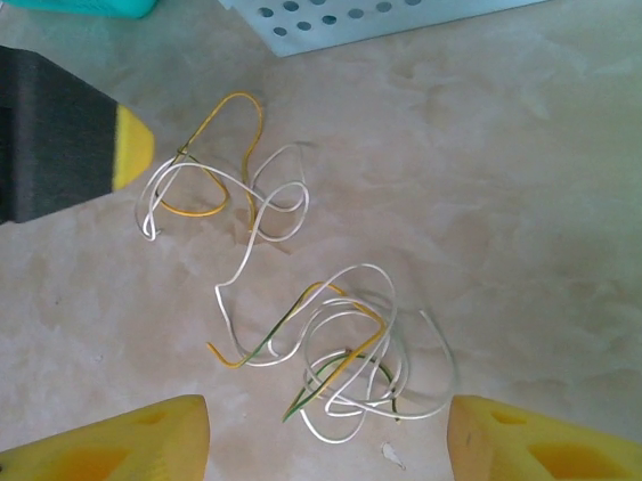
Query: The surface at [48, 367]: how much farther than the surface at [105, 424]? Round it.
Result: 20 cm
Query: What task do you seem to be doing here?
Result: Picking up loose wires
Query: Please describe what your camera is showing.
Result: Tangled white, yellow and green wires lie on a beige marbled floor between your yellow gripper fingers, with a dark object with a yellow end at the left and a pale container with holes at the top.
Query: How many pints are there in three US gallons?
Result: There are 24 US pints in three US gallons.
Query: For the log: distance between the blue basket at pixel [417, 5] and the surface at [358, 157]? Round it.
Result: 8 cm
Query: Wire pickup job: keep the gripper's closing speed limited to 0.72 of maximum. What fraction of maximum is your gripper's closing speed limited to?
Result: 0.72 of maximum
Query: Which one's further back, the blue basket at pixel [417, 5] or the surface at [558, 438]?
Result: The blue basket at pixel [417, 5]
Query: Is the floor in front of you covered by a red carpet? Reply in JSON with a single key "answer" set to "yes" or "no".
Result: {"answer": "no"}
